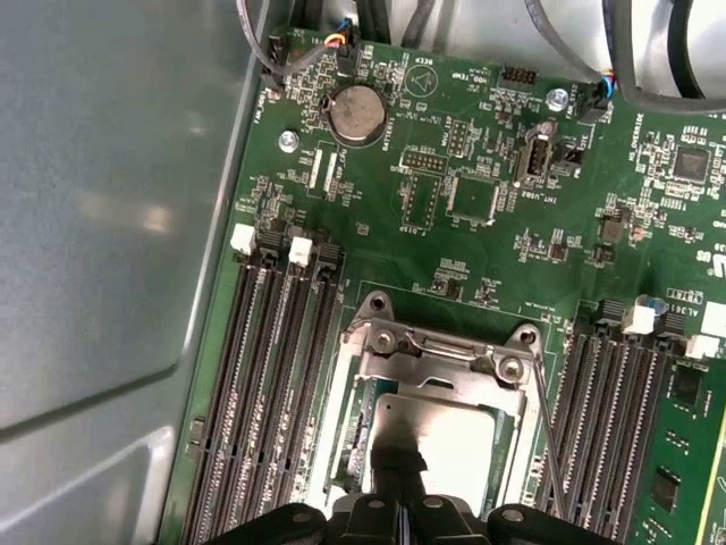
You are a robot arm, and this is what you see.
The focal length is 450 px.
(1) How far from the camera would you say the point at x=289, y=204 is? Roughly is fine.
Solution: 17 cm.
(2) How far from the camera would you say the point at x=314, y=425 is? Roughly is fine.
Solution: 17 cm.
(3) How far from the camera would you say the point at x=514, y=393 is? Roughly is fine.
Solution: 16 cm.
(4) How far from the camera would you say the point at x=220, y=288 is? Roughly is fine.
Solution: 17 cm.
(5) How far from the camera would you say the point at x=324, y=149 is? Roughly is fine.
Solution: 17 cm.
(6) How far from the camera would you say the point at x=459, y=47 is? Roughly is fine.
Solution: 18 cm.
